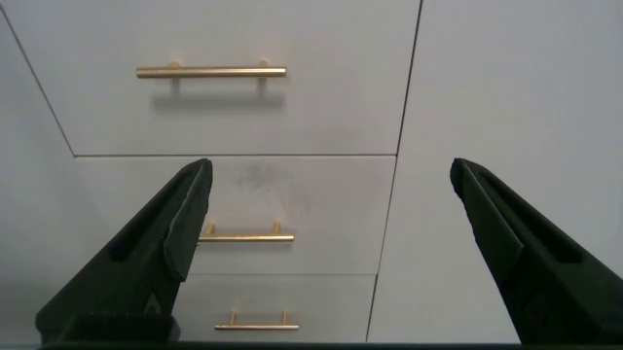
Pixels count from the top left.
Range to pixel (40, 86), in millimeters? Relative to the camera, pixel (40, 86) sits at a depth of 355 millimetres.
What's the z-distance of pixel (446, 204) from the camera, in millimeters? The estimated depth of pixel (446, 204) from the camera is 474 millimetres.
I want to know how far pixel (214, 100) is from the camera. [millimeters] The z-distance from the camera to pixel (214, 100) is 370 millimetres.
